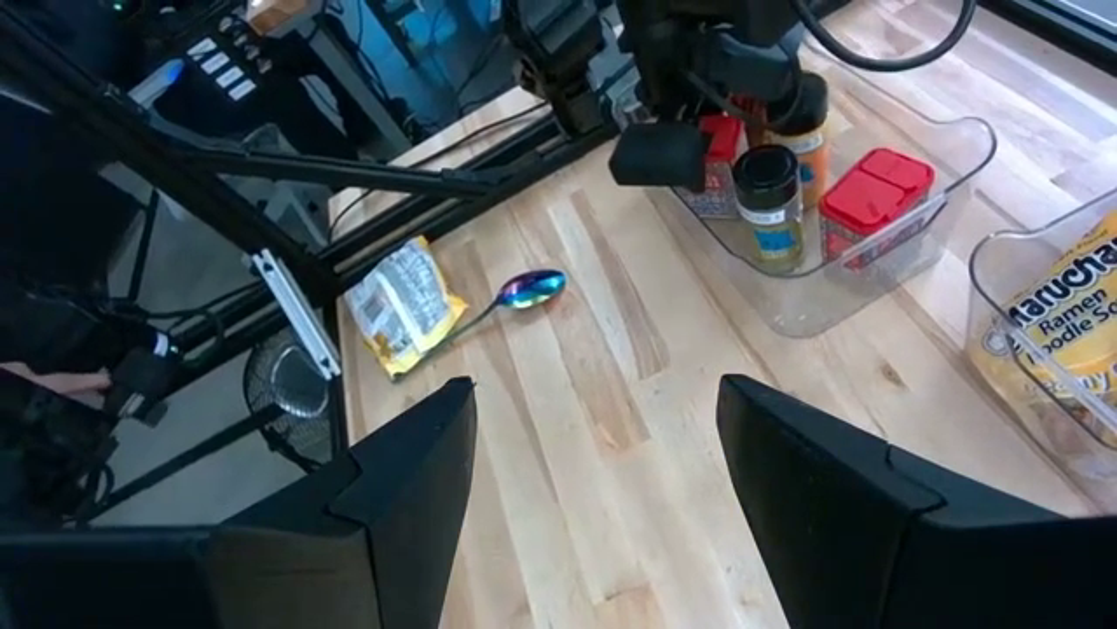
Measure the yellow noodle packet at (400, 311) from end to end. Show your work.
True size ≈ 10.2 cm
Endpoints: (363, 338), (444, 281)
Size in the image = sqrt((444 - 363)^2 + (338 - 281)^2) = 99 px
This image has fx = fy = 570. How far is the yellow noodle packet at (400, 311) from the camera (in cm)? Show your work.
Depth = focal length * true size / size in the image = 570 * 10.2 / 99 = 58.7 cm
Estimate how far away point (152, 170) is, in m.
0.498
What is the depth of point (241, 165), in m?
0.522
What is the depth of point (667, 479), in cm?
42.1
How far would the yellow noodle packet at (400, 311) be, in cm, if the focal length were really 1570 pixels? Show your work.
Depth = focal length * true size / size in the image = 1570 * 10.2 / 99 = 161.8 cm
